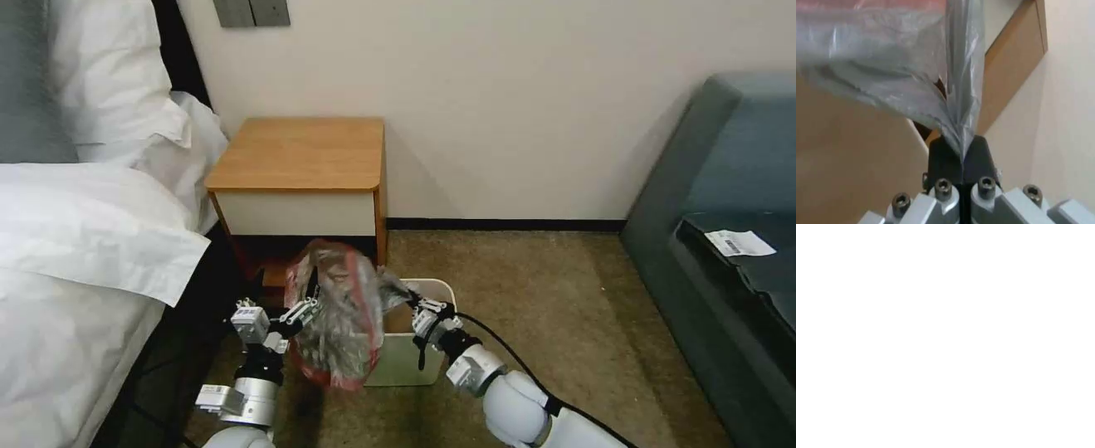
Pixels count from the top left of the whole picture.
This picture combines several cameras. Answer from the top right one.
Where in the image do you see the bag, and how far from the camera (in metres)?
(960,96), 0.115 metres

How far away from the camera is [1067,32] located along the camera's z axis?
0.573 meters

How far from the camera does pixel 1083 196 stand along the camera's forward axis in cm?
56.0

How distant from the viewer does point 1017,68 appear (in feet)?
1.509

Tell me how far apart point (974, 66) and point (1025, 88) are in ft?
1.801

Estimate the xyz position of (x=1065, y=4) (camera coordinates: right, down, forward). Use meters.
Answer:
(0.313, -0.212, 0.574)

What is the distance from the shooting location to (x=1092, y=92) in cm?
55.0

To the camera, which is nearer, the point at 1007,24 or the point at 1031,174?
the point at 1007,24

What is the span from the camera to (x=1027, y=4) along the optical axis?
0.298 m

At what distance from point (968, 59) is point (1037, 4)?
24.3 centimetres

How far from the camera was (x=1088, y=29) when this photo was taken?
1.814 feet

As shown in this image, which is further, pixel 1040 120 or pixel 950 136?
pixel 1040 120

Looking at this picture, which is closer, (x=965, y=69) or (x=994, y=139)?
(x=965, y=69)

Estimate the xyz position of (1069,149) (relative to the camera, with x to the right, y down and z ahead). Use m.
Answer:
(0.324, 0.074, 0.574)

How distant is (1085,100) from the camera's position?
0.557 metres

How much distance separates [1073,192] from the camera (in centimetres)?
56.9

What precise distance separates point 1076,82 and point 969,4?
0.552m

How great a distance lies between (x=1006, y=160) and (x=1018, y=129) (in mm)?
76
